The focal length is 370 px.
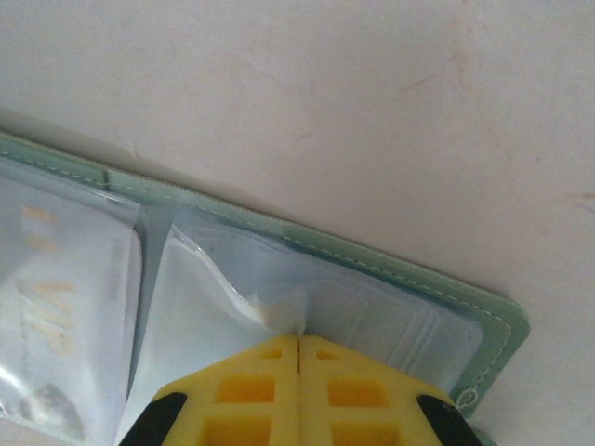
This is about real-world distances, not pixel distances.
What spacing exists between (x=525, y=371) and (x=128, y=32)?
121 millimetres

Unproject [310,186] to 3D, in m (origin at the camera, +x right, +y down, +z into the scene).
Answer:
(0.003, -0.008, 0.082)

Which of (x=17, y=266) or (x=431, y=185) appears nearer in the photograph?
(x=431, y=185)

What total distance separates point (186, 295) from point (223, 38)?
0.062 meters

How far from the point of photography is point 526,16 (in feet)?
0.208

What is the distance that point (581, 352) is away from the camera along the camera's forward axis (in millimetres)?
85

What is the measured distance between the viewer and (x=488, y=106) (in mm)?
69

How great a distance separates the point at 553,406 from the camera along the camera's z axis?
0.091 m

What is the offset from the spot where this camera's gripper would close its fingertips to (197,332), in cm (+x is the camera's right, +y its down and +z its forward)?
(-2.8, -0.4, 0.4)

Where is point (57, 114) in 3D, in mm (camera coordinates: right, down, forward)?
(-57, -26, 86)

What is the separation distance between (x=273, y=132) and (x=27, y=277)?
0.082 m

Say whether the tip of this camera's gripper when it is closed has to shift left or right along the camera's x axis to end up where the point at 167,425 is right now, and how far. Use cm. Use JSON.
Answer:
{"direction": "left", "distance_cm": 2.1}

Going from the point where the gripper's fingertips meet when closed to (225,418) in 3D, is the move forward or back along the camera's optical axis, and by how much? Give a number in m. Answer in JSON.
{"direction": "back", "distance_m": 0.036}

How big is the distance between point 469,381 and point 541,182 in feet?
0.174

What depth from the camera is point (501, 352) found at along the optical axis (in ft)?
0.290

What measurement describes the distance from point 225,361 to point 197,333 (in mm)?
26

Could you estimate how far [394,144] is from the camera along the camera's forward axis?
2.96 inches

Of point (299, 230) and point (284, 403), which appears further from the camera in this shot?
point (299, 230)

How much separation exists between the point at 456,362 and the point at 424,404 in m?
0.036

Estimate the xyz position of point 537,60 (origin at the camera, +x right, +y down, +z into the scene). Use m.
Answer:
(0.044, -0.029, 0.065)

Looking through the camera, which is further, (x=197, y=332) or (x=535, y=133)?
(x=197, y=332)

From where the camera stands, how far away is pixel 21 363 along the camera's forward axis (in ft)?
0.375

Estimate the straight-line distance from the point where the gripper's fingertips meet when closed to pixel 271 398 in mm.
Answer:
23

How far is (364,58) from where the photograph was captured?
70 mm

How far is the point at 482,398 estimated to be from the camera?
95 mm
